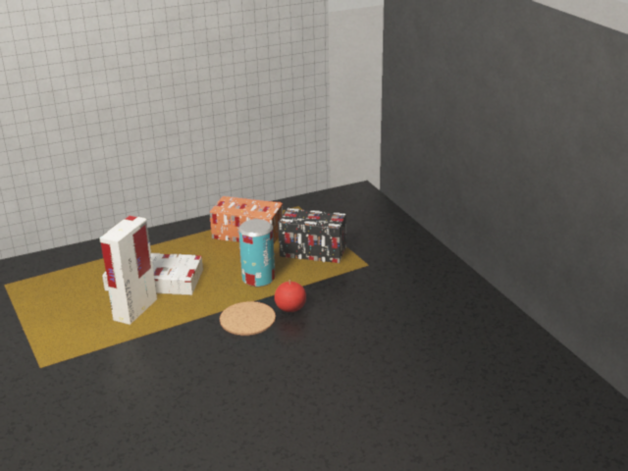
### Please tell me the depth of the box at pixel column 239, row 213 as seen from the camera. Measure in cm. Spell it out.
One hundred eighty-one centimetres.

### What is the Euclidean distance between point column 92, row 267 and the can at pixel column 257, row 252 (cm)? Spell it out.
Thirty-seven centimetres.

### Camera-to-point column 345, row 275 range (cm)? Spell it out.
One hundred seventy-one centimetres.

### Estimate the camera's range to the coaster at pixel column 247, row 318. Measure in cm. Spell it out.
One hundred fifty-eight centimetres.

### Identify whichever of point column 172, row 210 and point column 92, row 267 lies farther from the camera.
Point column 172, row 210.

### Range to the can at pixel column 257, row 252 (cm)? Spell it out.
One hundred sixty-four centimetres.

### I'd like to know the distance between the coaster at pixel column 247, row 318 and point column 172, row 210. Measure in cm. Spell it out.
Seventy centimetres.

